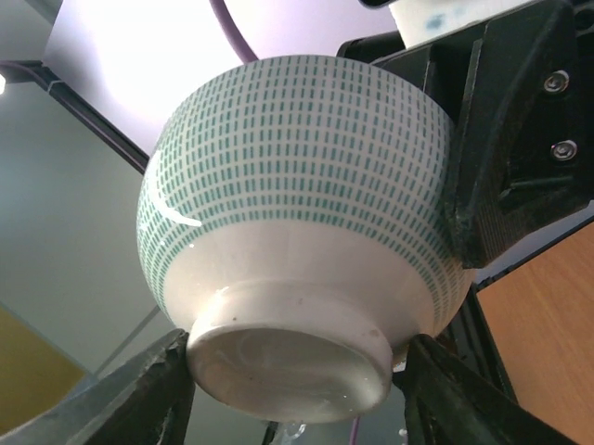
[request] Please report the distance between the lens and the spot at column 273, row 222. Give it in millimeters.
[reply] Its depth is about 76 millimeters.
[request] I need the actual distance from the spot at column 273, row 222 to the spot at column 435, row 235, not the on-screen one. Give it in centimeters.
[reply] Straight line: 3.7 centimeters.
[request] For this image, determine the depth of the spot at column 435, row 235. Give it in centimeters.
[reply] Depth: 8.3 centimeters.
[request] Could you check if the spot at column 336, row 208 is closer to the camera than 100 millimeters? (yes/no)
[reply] yes
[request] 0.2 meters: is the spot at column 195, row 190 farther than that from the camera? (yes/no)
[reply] no
